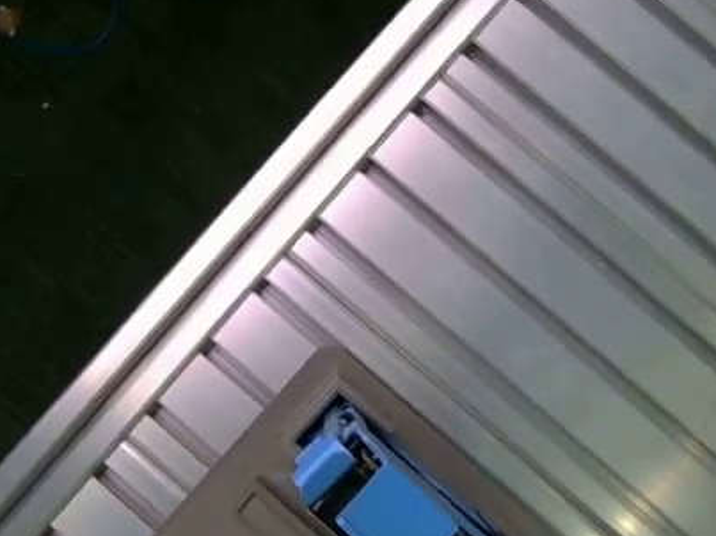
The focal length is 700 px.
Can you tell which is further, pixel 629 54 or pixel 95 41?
pixel 95 41

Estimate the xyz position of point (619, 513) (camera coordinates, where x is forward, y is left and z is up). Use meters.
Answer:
(0.341, -0.128, -0.120)

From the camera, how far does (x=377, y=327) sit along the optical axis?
0.346m

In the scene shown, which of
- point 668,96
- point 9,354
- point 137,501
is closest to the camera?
point 137,501

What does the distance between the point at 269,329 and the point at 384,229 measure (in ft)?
0.246

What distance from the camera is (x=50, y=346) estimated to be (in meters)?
1.120

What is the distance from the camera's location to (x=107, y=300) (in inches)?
44.43

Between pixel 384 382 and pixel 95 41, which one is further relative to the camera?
pixel 95 41

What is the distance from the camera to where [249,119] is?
1165 mm

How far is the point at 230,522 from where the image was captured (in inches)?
12.77

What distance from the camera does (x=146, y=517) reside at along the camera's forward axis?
0.334 m

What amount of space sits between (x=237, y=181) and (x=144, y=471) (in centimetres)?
85.7

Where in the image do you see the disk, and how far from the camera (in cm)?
[373, 513], 18.3 cm

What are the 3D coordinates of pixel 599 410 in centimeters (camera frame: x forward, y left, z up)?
(34.5, -11.8, -7.0)

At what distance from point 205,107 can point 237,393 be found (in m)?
0.911

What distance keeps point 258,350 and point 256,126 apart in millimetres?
873

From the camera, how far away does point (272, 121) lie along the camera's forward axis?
116.5 cm

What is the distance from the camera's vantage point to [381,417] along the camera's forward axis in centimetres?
32.9
